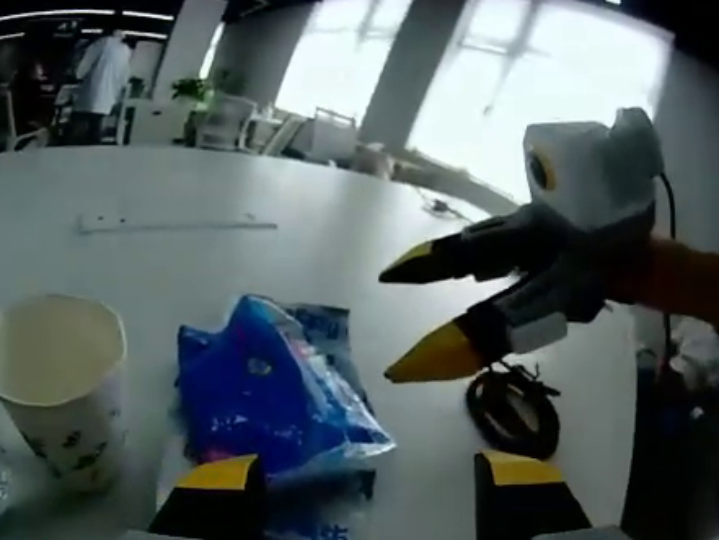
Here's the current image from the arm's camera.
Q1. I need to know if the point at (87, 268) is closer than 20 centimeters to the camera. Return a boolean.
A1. false

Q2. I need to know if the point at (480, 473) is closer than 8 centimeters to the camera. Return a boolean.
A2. false

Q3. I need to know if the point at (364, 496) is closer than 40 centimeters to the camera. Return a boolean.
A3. true

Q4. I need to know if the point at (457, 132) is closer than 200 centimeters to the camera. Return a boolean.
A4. false

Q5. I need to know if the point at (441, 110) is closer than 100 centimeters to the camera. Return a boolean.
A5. false

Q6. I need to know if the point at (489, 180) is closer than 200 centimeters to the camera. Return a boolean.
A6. false

